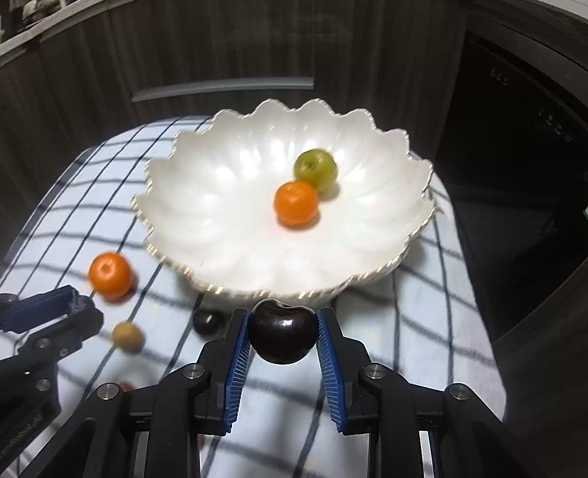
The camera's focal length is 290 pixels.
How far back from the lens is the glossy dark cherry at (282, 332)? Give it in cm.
10.5

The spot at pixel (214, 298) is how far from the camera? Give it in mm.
248

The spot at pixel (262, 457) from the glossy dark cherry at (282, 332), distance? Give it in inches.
5.1

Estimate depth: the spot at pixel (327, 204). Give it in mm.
310

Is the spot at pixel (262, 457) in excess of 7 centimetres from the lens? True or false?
True.

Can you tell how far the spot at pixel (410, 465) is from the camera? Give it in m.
0.044

